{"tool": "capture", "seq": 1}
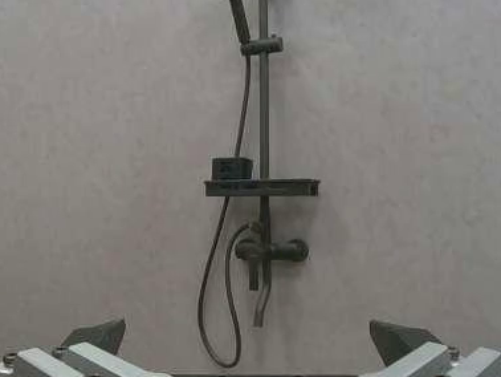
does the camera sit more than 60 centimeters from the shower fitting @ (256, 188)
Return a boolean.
True
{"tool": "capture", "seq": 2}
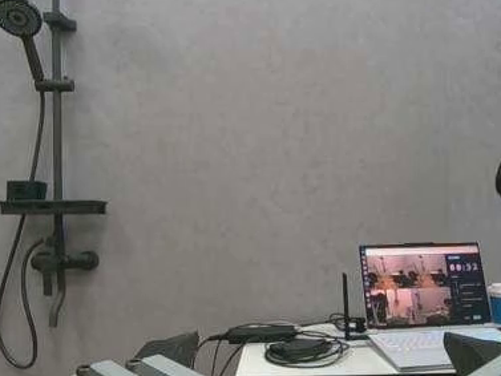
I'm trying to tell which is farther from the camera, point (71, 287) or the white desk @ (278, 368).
point (71, 287)
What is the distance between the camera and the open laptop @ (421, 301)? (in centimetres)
132
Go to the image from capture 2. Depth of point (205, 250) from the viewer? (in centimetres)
161
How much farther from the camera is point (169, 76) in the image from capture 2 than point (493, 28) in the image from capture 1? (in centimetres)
44
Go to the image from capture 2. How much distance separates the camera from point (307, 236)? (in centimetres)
159
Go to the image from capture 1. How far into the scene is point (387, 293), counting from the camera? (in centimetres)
128
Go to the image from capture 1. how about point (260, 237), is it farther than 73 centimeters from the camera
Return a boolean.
True
